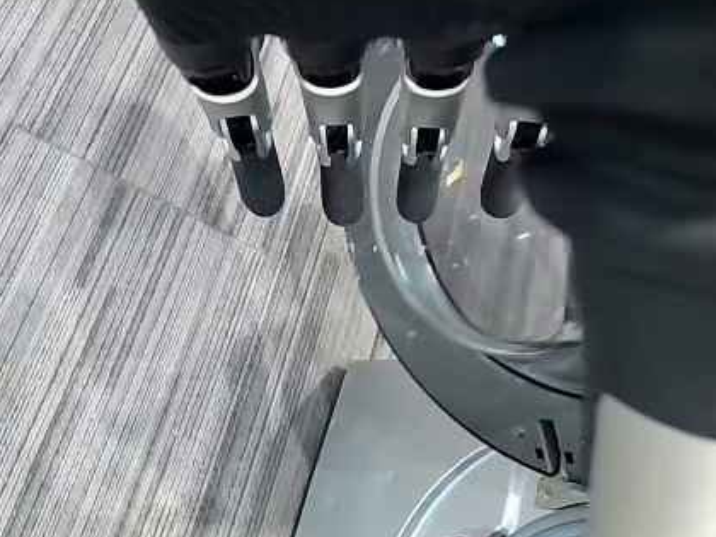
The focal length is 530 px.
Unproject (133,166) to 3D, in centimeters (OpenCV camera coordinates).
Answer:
(-24.9, -11.2, 62.1)

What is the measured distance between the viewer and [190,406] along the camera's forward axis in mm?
624

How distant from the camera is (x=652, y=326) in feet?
0.21

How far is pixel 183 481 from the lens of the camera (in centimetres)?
60.8

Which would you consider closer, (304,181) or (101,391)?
(101,391)

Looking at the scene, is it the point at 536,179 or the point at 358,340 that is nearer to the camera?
the point at 536,179

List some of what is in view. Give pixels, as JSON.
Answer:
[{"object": "door", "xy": [457, 333]}]

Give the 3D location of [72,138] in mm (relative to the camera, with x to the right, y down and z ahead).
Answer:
(-297, -133, 587)

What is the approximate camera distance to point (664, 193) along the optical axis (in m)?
0.05

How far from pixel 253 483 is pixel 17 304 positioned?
0.33 meters

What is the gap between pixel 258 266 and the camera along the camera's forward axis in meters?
0.70

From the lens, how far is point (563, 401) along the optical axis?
1.320 ft

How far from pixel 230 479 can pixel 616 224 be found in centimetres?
66.4

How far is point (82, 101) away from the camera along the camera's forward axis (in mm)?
598

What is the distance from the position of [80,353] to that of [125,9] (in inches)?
15.21

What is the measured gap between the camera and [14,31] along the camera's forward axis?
0.57 metres

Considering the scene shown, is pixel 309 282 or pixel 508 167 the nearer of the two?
pixel 508 167

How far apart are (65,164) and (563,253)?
0.50 m
